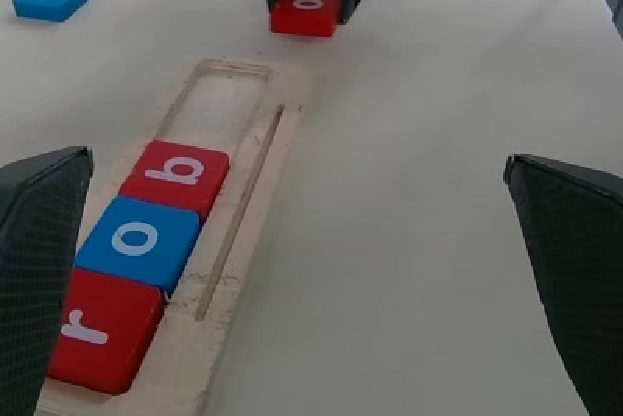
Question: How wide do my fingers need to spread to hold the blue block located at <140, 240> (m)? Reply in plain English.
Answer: To fit around the blue block located at <140, 240>, the fingers should spread 0.030 m.

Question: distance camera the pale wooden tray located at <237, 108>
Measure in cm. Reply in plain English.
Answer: Looking through the camera, the pale wooden tray located at <237, 108> is about 24.5 cm away.

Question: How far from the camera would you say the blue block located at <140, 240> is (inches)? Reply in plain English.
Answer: The blue block located at <140, 240> sits 7.0 in from the camera.

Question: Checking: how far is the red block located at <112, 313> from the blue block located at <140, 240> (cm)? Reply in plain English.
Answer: The distance from the red block located at <112, 313> to the blue block located at <140, 240> is 2.6 cm.

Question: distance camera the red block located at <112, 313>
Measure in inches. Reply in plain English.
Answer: The camera is separated from the red block located at <112, 313> by 6.2 in.

